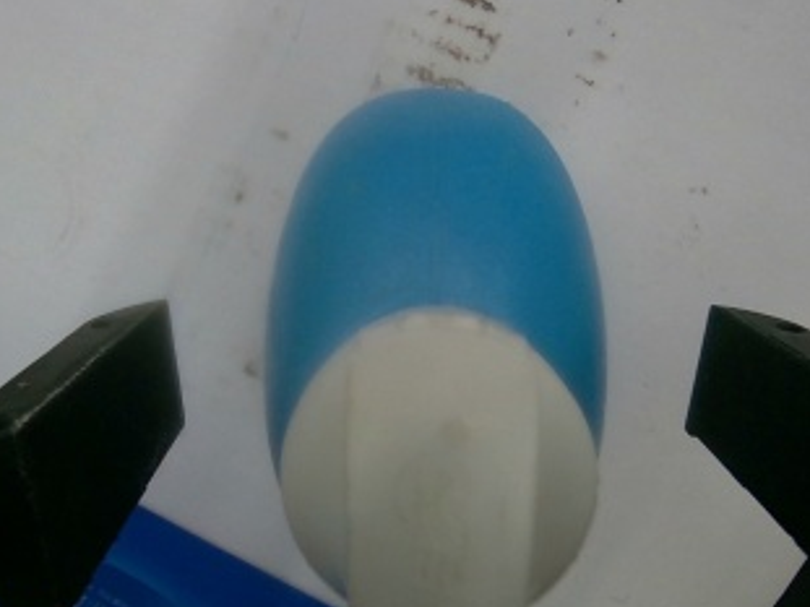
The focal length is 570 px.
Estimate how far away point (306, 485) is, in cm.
6.3
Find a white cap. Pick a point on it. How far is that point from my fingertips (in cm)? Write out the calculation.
Where the fingertips would meet: pixel (429, 340), depth ≈ 11.2 cm
White cap: pixel (438, 475), depth ≈ 5.0 cm
Ahead = object depth − fingertip depth = 5.0 − 11.2 = -6.2 cm
Right of the fingertips ≈ -0.5 cm
Down from the fingertips ≈ 0.8 cm
Total distance = √(ahead² + right² + down²) = √((-6.2)² + (-0.5)² + 0.8²) = 6.3 cm
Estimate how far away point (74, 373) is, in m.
0.072
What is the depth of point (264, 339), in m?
0.249
